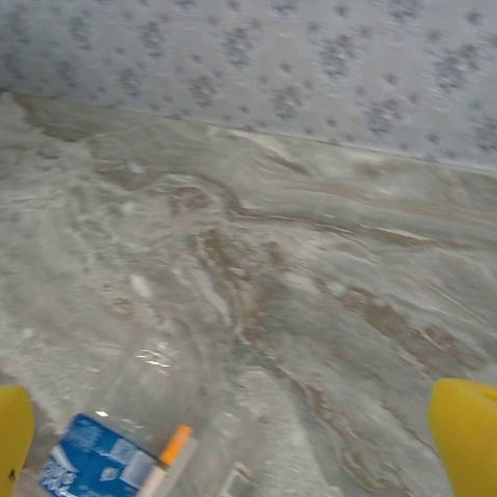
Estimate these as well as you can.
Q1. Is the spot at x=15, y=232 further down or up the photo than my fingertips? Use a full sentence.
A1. In the photo, the spot at x=15, y=232 appears further up.

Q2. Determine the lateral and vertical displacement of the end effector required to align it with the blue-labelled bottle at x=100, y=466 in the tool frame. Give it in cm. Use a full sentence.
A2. Move the gripper 7.8 centimetres to the left and 15.4 centimetres down.

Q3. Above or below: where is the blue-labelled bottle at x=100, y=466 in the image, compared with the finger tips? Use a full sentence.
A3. In the image, the blue-labelled bottle at x=100, y=466 is below the finger tips.

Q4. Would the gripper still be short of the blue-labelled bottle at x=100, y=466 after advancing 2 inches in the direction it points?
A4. yes

